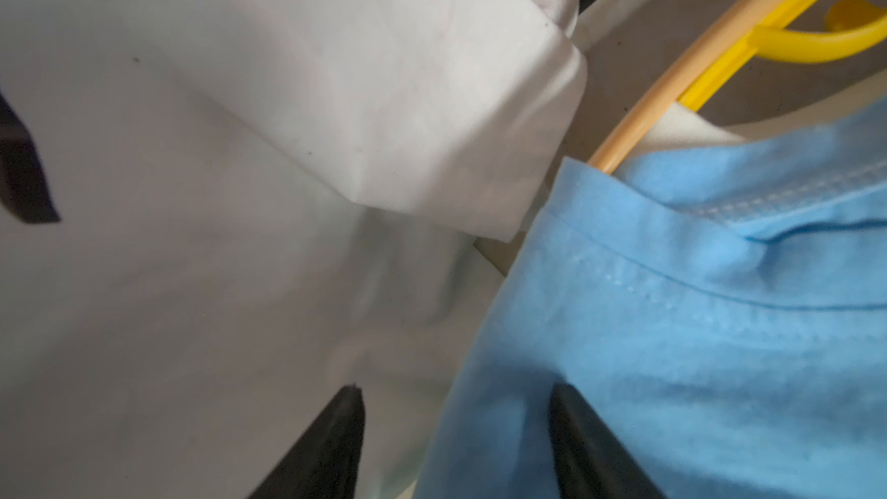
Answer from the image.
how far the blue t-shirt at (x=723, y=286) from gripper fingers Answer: about 7.2cm
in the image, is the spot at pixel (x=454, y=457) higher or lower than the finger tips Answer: lower
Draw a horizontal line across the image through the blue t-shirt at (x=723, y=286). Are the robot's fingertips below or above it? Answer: below
